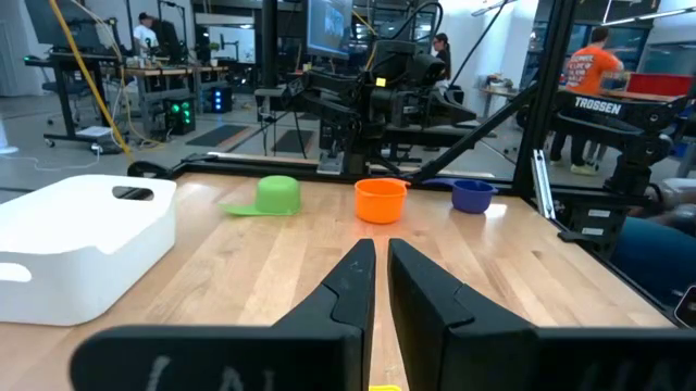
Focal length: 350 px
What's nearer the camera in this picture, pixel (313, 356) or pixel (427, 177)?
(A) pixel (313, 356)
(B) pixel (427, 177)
A

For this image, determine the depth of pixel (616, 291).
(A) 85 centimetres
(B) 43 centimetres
B

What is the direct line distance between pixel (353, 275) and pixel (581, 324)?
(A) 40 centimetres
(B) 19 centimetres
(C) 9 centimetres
A

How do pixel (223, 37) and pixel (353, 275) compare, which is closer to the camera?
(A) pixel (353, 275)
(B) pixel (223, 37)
A

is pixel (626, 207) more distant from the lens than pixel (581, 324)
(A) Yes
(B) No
A

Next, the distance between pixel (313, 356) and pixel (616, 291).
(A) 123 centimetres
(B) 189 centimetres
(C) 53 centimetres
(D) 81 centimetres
C

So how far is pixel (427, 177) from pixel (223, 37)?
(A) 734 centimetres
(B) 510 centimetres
B

